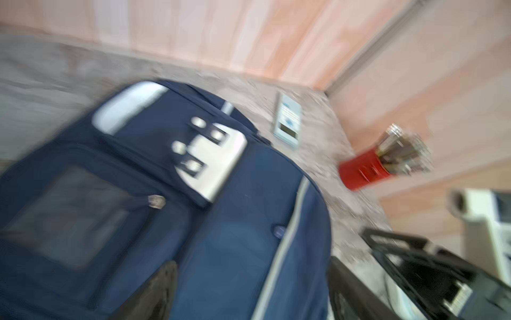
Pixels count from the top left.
The gripper is, relative to the bag at (160, 181) in this image, on the right.
Horizontal side of the small zip slider at (157, 200) where the fingertips appear: right
